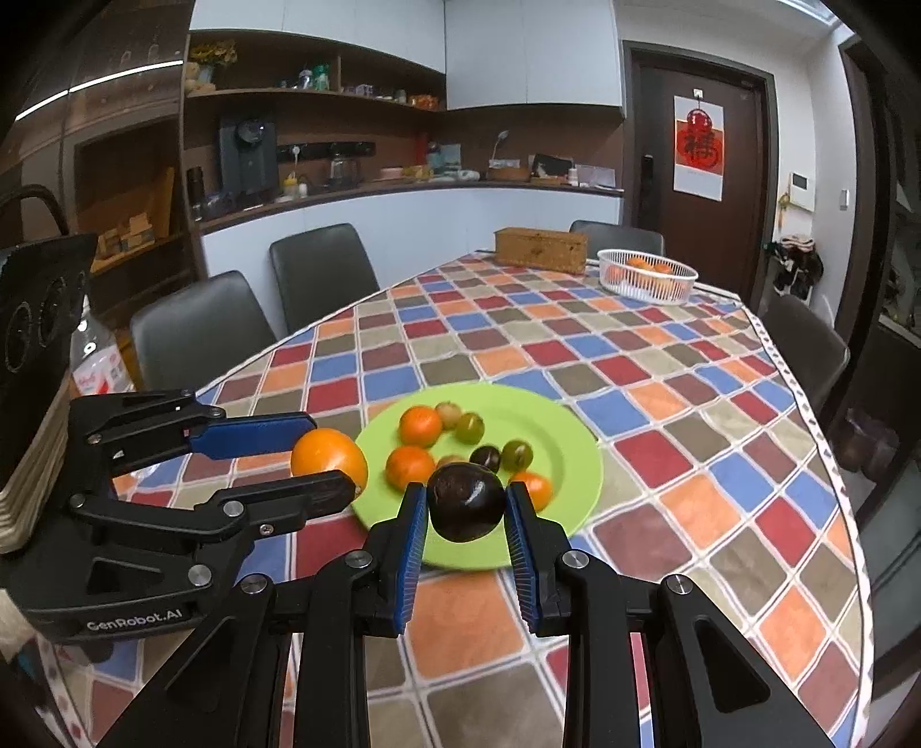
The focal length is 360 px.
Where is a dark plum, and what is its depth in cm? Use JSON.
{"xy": [465, 502], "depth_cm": 11.2}
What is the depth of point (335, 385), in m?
0.438
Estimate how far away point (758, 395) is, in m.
0.392
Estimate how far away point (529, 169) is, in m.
1.830
